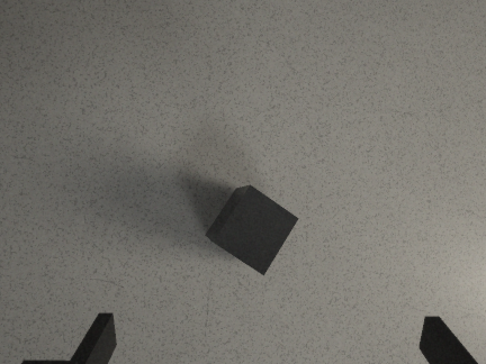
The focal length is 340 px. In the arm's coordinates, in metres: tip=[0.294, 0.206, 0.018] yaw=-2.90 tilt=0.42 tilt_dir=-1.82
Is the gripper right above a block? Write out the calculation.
Block: at (252, 227)
Spot straight below the gripper: (221, 270)
Offset right in the image ≈ 0.011 m
Offset up in the image ≈ 0.032 m
Image right, in the arm's axes = (cos(yaw), sin(yaw)) = (cos(-2.90), sin(-2.90)) = (-0.971, -0.239)
Image up, in the arm's axes = (-sin(yaw), cos(yaw)) = (0.239, -0.971)
Move = offset right · image right + offset up · image up = 0.011 · (-0.971, -0.239) + 0.032 · (0.239, -0.971) = (-0.003, -0.034) m
Target = tip + move = (0.294, 0.206) + (-0.003, -0.034) = (0.291, 0.172) m
Distance to move = √((-0.003)² + (-0.034)²) = 0.034 m
Lined up (within 0.02 m)? 0.034 ≥ 0.02, so no
